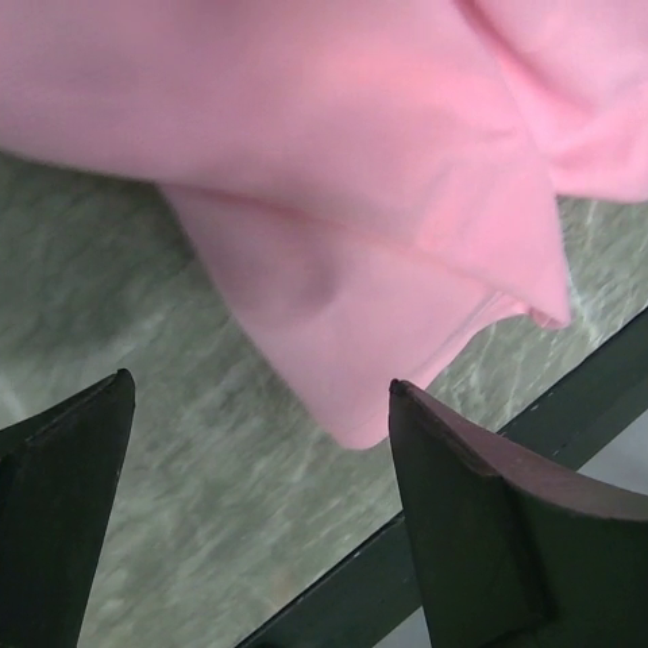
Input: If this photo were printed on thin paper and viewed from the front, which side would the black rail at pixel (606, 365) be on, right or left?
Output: right
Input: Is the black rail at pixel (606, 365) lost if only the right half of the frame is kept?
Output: no
